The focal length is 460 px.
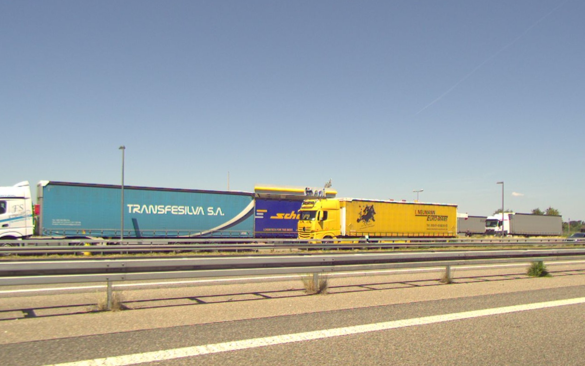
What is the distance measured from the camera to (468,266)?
47.8 ft

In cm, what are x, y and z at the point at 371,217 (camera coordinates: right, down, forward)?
(658, 279, 3802)

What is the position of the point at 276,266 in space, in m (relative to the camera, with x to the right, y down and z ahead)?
(-0.30, 1.47, 8.27)

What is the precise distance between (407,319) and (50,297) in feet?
19.5

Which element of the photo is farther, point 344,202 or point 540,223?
point 540,223

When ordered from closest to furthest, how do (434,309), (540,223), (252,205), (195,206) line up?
(434,309) → (195,206) → (252,205) → (540,223)

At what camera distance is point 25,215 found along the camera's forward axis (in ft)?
80.9

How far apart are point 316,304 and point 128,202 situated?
22830mm

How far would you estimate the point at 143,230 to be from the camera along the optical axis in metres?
28.1

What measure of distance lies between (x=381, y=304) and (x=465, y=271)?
658cm

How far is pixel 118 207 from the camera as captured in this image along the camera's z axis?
89.8ft

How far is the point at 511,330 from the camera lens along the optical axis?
603 cm

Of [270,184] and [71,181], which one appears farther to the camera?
[270,184]

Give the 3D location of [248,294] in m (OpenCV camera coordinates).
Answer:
(-0.82, 1.97, 8.28)

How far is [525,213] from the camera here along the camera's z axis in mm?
73993

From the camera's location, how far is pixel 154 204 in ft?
93.6

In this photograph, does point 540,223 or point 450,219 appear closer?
point 450,219

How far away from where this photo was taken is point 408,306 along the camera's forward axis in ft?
24.5

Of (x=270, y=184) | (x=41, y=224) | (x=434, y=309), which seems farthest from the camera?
(x=270, y=184)

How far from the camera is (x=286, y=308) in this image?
7013 millimetres

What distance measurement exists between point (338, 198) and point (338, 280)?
1034 inches

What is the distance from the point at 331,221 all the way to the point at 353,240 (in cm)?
321

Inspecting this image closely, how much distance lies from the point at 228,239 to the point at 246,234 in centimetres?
359
